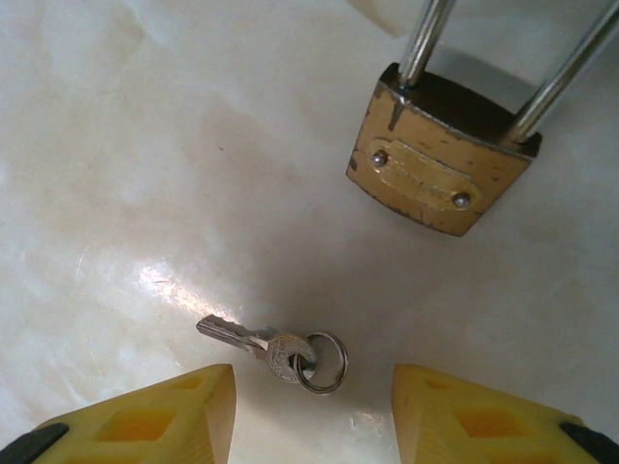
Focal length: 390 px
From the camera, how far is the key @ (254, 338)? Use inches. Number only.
4.1

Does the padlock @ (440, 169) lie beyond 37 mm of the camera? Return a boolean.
true

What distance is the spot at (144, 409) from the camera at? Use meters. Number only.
0.070

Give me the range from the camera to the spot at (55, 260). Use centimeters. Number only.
11.4

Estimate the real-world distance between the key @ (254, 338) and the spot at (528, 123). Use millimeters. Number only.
80

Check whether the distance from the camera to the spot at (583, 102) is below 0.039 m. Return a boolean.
false

